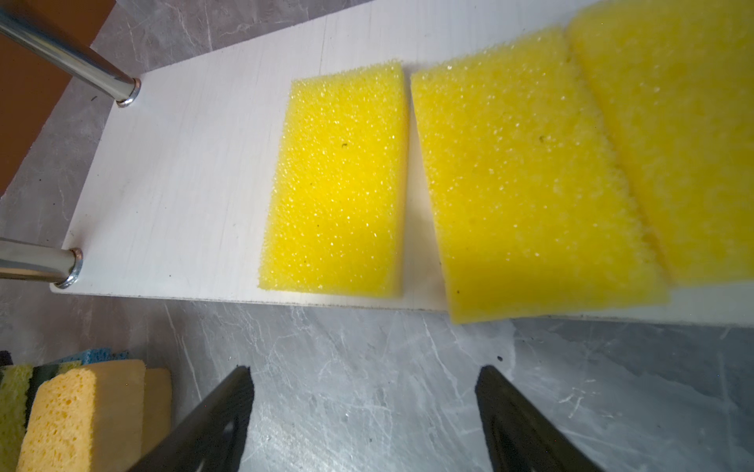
Q1. From the camera's view, is the claim 'the bright yellow sponge seen at 540,231 is not right of the chrome post seen at 64,56' mistaken?
a. no b. yes
A1. b.

Q2. From the camera's viewpoint, should the chrome post seen at 64,56 be moved left or right to close the sideways gap to the bright yellow sponge seen at 540,231?
a. left b. right
A2. b.

Q3. If the image centre were the origin and the x-axis pointed right, would the smooth white shelf board seen at 169,220's x value be positive or negative?
a. positive b. negative
A3. b.

Q4. If the bright yellow sponge seen at 540,231 and the chrome post seen at 64,56 were towed in a line straight toward the camera, would the chrome post seen at 64,56 be in front?
a. no b. yes
A4. a.

Q5. Which half of the photo, right or left, would you crop off to keep the part of the smooth white shelf board seen at 169,220?
a. left b. right
A5. b.

Q6. If each object's y is its pixel distance from the top edge of the image, which is nearer zero, the chrome post seen at 64,56 or the bright yellow sponge seen at 540,231?
a. the chrome post b. the bright yellow sponge
A6. a.

